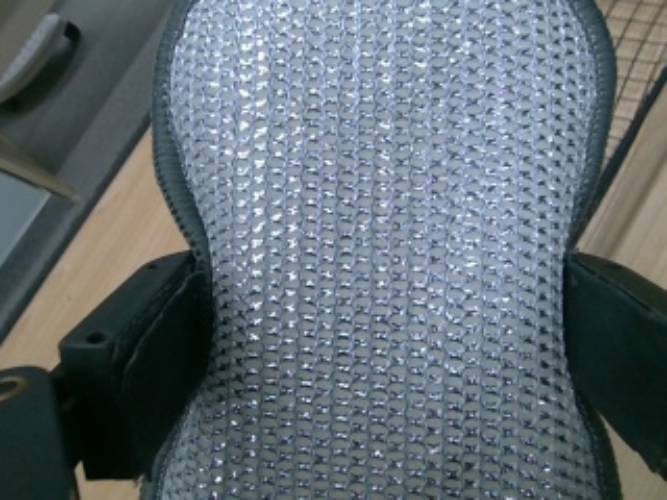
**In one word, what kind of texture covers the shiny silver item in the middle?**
Mesh

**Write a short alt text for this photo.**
Close-up of a silver mesh pad with dark edging between black gripper fingers.

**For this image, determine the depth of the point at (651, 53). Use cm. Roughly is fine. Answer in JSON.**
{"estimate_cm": 27}

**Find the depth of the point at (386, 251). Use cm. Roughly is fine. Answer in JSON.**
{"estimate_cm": 9}

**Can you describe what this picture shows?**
A shiny silver mesh pad with a dark stitched edge is seen close up between two dark gripper fingers, with a light wood-look surface behind it.

